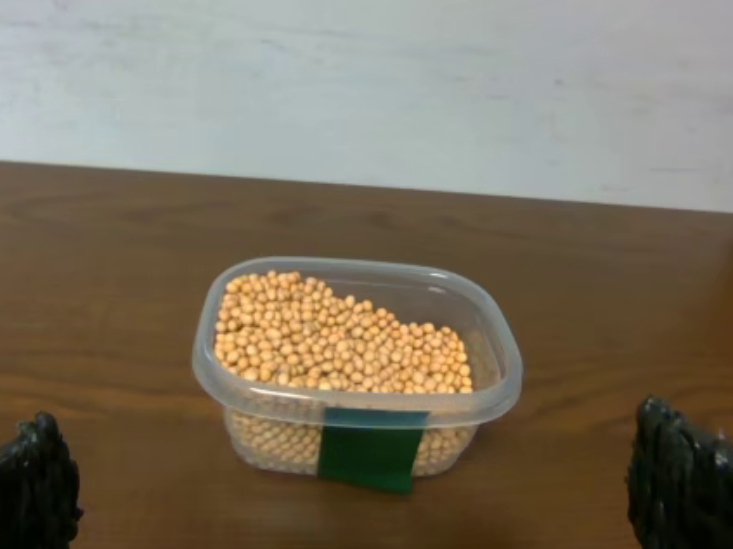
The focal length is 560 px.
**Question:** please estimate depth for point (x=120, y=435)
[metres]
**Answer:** 0.297 m.

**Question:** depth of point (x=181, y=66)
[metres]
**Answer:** 0.540 m.

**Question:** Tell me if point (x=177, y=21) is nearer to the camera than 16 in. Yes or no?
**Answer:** No.

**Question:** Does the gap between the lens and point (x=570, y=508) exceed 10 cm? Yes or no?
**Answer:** Yes.

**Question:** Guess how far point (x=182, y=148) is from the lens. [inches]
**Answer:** 22.9 in.

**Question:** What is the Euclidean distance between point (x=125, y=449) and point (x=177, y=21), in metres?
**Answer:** 0.407 m.

